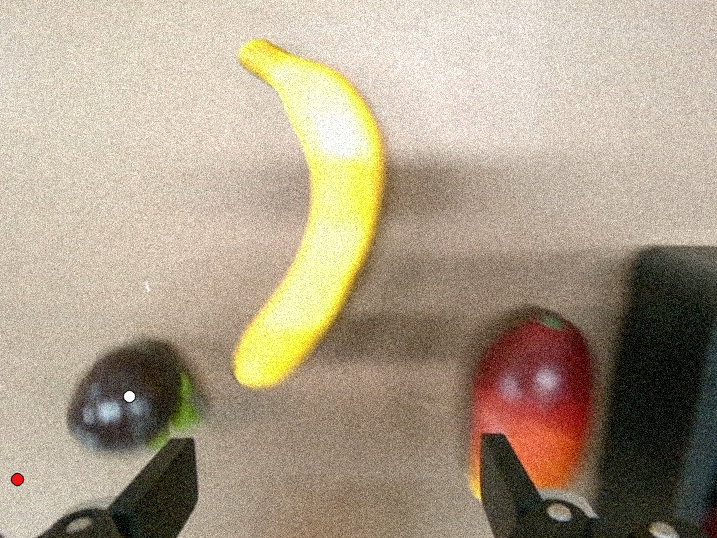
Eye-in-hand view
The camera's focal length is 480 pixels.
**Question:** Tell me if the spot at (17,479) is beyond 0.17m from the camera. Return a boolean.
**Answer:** true

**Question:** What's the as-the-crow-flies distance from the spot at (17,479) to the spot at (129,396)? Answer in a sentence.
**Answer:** That's roughly 0.172m.

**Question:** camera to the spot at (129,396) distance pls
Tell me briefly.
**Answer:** Approximately 0.268m.

